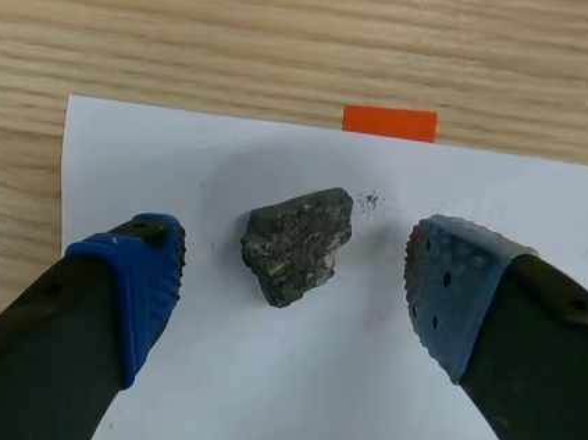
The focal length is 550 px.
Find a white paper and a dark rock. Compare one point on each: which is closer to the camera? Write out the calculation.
White paper: pixel (302, 428), depth ≈ 14.7 cm
Dark rock: pixel (292, 240), depth ≈ 11.7 cm
Compare the depths: 11.7 < 14.7
Answer: dark rock
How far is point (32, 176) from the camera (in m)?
0.131
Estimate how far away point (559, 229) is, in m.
0.129
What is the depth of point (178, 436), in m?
0.149
